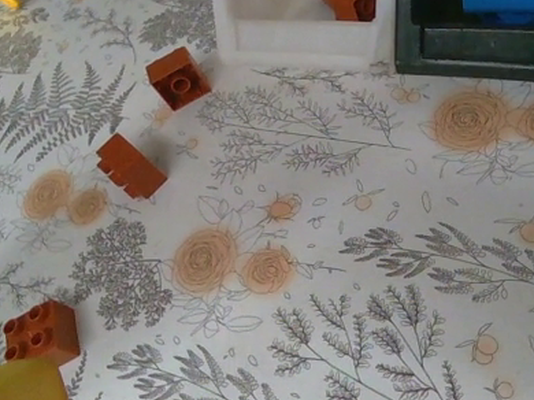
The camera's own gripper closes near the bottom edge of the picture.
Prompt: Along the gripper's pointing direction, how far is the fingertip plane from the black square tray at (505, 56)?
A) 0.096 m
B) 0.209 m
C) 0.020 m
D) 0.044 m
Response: B

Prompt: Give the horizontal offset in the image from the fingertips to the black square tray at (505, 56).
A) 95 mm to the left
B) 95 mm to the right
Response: B

